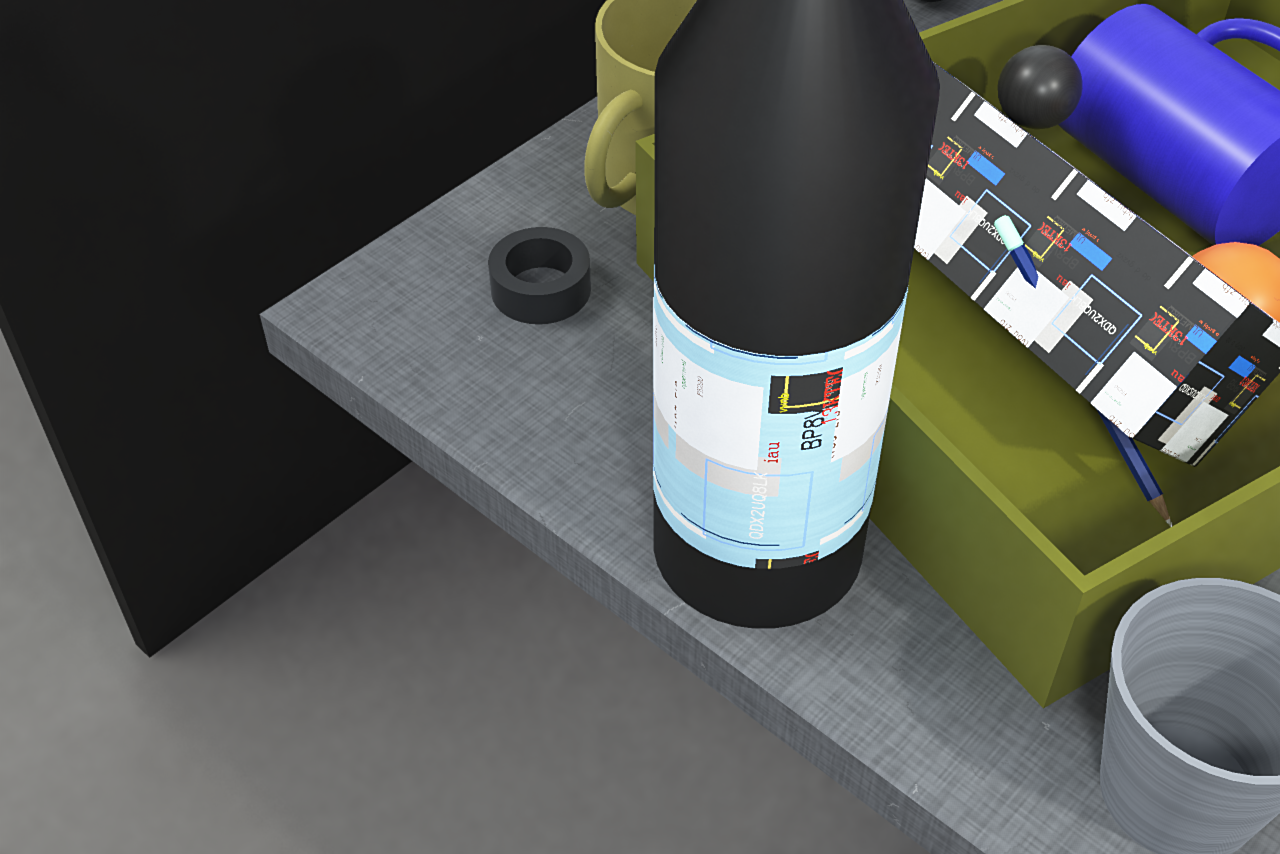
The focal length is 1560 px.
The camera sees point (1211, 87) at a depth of 741 mm.
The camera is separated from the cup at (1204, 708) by 581 mm.
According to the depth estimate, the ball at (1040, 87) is 736 mm from the camera.
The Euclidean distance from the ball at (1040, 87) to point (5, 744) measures 987 mm.
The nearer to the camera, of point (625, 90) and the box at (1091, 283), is the box at (1091, 283).
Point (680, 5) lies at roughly 797 mm from the camera.
